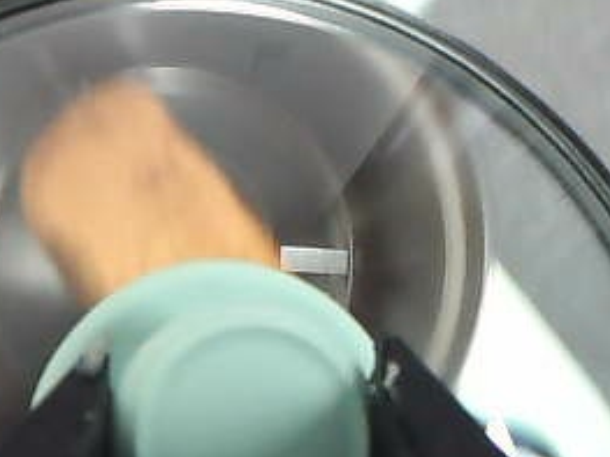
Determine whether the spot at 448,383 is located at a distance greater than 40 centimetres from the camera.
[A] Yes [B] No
[B] No
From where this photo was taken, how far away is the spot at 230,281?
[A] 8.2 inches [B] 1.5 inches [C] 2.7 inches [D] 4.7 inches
[D] 4.7 inches
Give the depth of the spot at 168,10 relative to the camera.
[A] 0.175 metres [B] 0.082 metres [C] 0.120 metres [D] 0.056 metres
[A] 0.175 metres
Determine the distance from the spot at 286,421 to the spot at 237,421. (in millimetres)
5 millimetres
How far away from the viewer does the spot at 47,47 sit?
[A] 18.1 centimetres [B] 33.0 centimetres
[A] 18.1 centimetres
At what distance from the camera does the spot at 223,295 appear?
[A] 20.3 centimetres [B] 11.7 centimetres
[B] 11.7 centimetres
